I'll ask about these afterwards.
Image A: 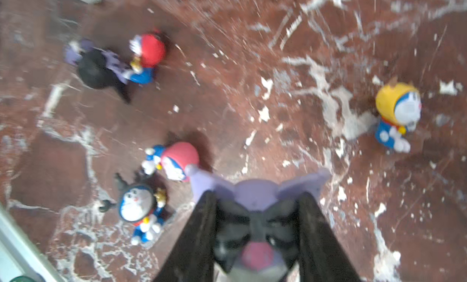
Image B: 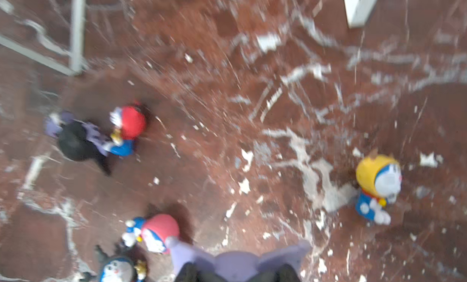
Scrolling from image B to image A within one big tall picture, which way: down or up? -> Down
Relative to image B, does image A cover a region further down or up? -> Down
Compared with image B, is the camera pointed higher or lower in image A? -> Lower
